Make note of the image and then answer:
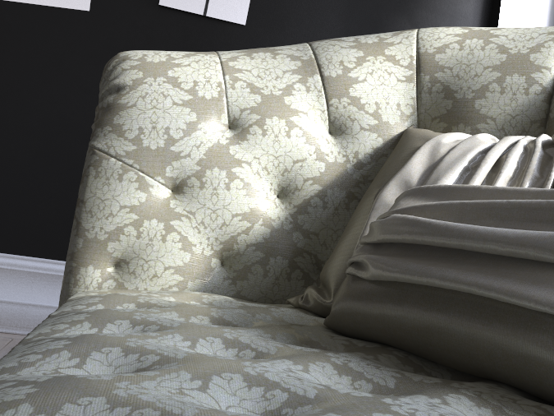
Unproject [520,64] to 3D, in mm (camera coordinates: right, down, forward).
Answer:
(504, -296, 1469)

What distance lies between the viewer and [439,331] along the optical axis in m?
0.80

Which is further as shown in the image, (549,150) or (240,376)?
(549,150)

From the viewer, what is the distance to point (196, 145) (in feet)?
4.88

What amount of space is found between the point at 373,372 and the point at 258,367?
0.47 feet

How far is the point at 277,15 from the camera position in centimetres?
343

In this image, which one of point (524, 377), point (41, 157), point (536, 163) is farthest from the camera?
point (41, 157)

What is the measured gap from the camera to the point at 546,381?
676 mm

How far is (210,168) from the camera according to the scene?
4.85 feet

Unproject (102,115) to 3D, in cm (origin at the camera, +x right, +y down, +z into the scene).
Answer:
(-36, -19, 152)

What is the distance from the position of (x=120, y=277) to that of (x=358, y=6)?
2.44m

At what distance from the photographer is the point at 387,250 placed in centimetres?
94

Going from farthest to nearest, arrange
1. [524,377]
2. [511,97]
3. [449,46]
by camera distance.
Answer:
[449,46] > [511,97] > [524,377]

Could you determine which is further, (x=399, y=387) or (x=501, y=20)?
(x=501, y=20)

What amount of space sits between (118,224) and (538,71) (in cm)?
90

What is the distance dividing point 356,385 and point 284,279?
76 cm

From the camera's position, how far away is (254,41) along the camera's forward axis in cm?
341

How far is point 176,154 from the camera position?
1477 millimetres

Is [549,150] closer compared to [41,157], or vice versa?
[549,150]

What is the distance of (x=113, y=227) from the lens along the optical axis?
144 cm

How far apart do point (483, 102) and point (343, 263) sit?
50cm

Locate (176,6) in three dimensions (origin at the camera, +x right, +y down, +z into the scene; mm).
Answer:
(-461, -922, 3330)

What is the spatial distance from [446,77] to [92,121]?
211cm
